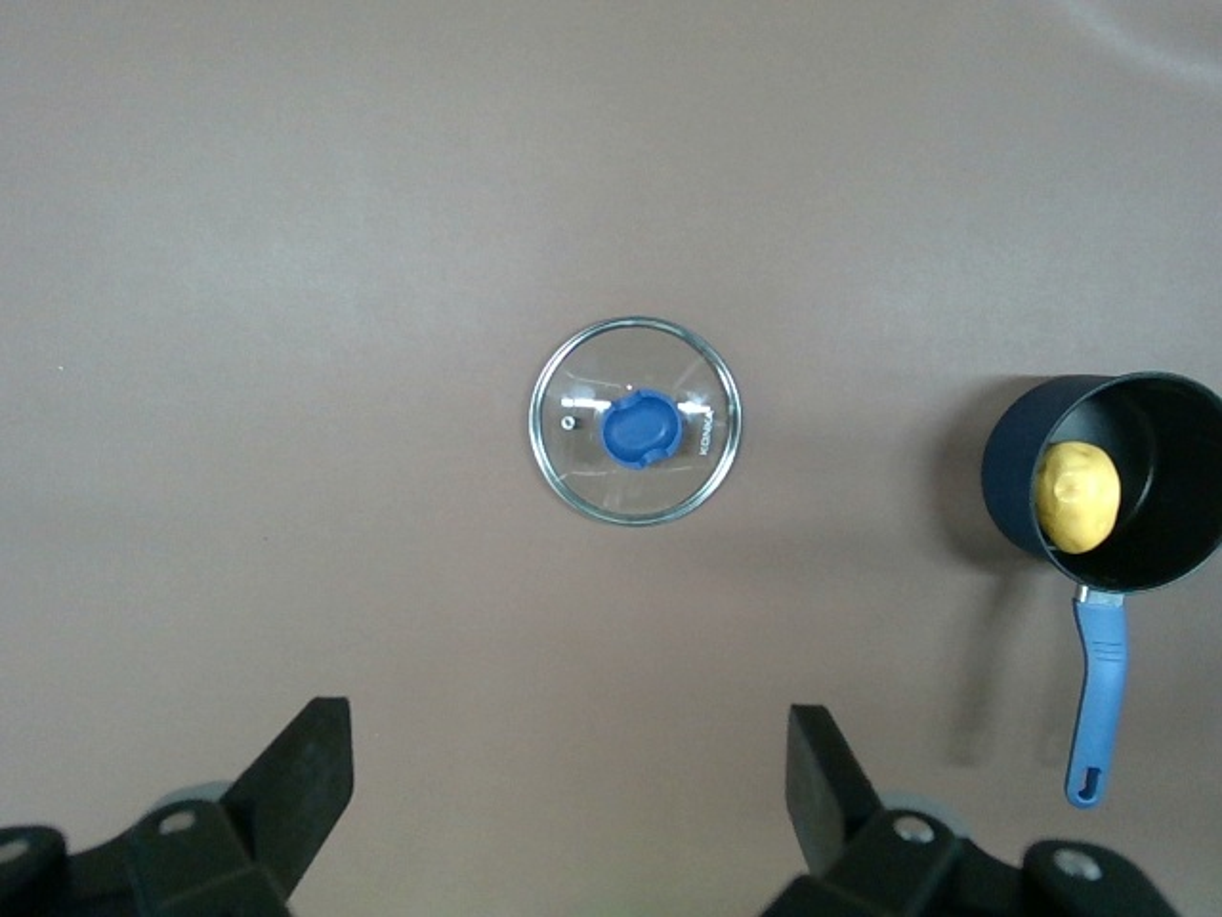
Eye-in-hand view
The potato measures 6.1 cm across.
Along the camera's viewing axis, the potato is 56.2 cm out.
The overall length of the potato works out to 8.7 cm.
